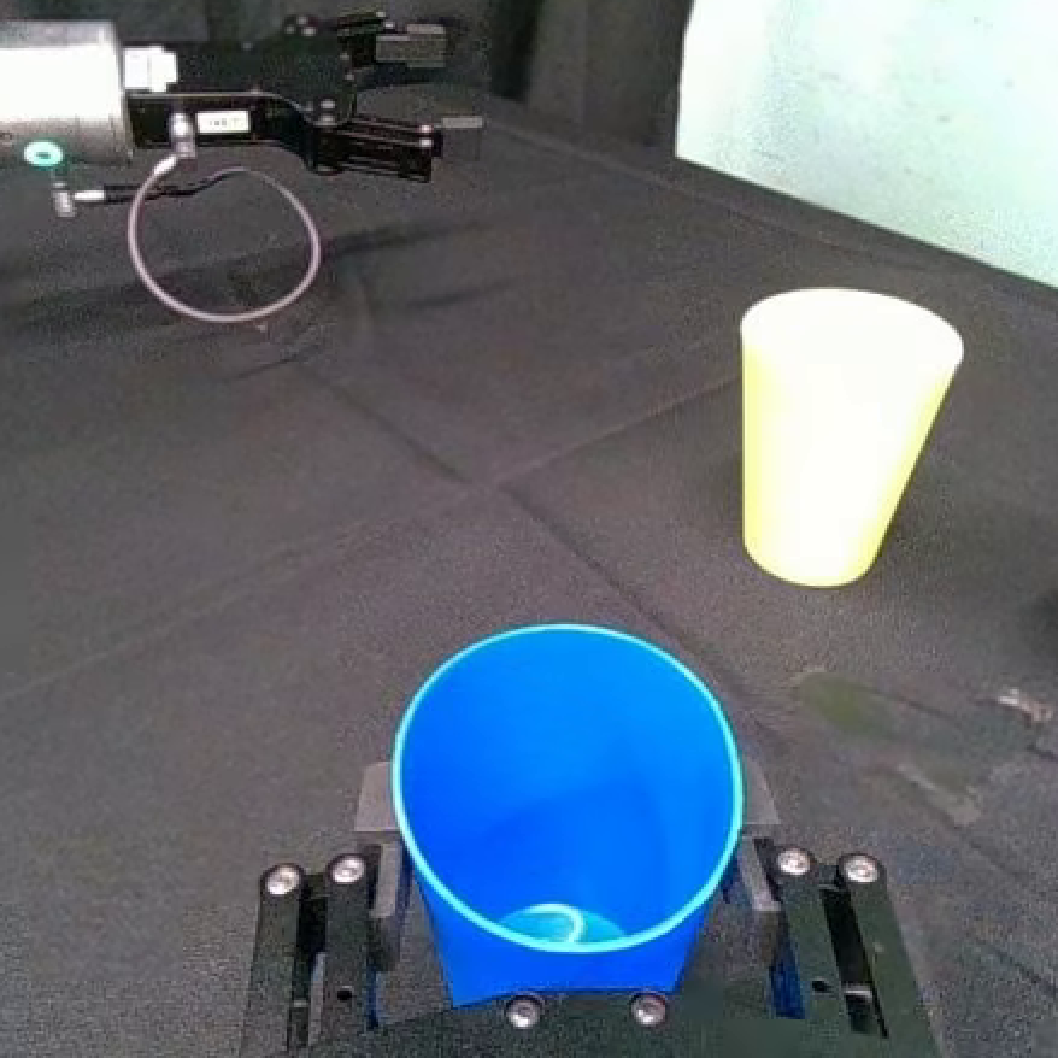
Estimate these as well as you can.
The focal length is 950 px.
Side to side, the width of the yellow-green cup at (832, 504) is about 5.4 cm.
From the lens, the yellow-green cup at (832, 504) is about 28.8 cm away.
The true length of the yellow-green cup at (832, 504), not its pixel size, is 9.4 cm.
